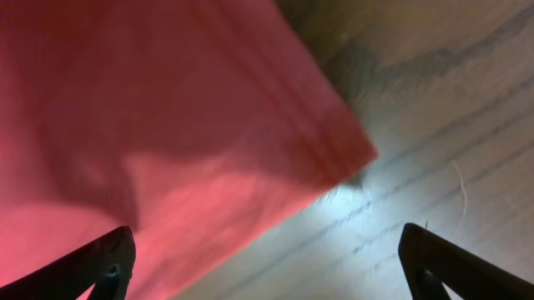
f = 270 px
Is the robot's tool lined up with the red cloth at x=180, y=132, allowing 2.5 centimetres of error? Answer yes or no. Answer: No
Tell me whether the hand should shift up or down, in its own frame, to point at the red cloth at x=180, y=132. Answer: Up
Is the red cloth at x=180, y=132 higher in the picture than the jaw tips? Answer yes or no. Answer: Yes
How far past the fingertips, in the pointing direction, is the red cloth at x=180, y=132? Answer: 1.8 centimetres
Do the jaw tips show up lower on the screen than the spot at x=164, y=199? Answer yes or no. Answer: Yes
